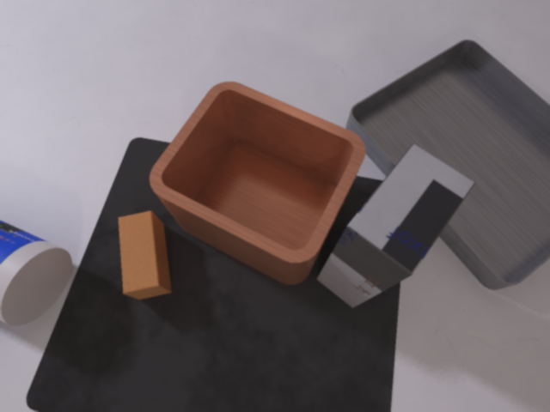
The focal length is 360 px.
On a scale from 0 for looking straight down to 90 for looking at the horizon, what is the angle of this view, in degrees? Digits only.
22
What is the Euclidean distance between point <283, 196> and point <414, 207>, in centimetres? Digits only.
17
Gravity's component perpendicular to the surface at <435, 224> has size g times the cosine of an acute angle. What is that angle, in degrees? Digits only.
0
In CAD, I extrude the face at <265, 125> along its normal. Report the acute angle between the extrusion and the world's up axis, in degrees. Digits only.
90
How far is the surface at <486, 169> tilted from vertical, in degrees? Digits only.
90
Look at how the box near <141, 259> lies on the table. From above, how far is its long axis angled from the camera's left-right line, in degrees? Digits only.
77
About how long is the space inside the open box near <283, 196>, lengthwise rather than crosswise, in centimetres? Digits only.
12
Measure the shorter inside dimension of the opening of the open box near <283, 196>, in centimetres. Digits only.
10
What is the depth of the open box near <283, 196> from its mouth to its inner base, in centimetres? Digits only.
8
